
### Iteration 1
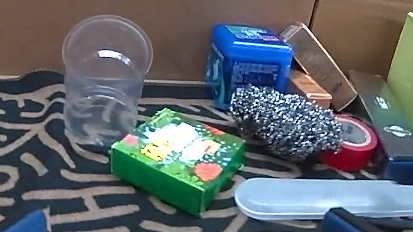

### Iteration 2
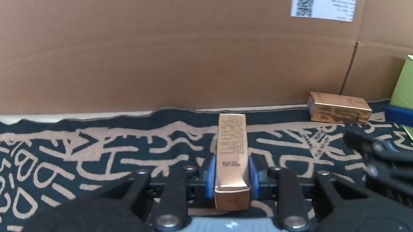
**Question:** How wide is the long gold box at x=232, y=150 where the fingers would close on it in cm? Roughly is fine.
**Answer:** 2 cm

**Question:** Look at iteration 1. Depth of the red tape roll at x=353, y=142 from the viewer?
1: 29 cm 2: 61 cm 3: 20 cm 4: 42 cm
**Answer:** 1

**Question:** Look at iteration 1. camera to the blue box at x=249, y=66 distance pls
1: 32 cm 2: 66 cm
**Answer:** 1

